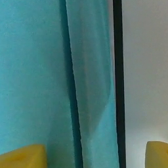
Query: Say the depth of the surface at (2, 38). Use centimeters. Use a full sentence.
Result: Along the camera's viewing axis, the surface at (2, 38) is 10.4 cm out.
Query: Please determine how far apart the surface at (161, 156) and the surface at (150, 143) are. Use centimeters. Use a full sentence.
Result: The surface at (161, 156) and the surface at (150, 143) sit about 1.0 cm from each other.
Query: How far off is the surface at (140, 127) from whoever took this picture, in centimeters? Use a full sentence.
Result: The camera sees the surface at (140, 127) at a depth of 10.9 cm.
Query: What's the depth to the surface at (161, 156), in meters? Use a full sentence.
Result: Along the camera's viewing axis, the surface at (161, 156) is 0.078 m out.
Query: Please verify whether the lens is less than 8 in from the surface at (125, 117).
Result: Yes.
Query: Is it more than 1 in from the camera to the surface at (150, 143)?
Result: Yes.
